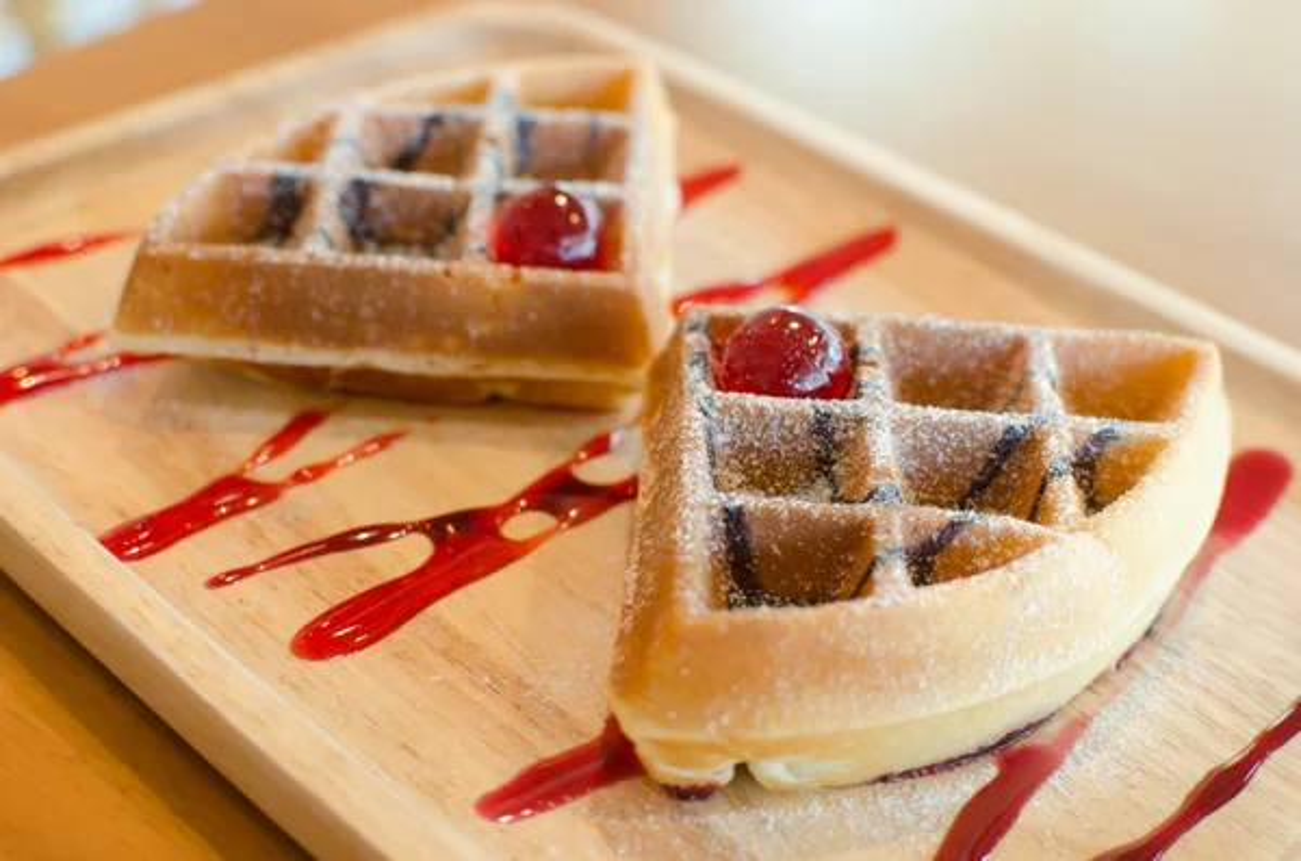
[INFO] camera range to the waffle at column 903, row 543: 30.3 cm
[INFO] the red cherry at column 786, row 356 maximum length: 2.0 cm
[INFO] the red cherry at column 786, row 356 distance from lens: 33.2 cm
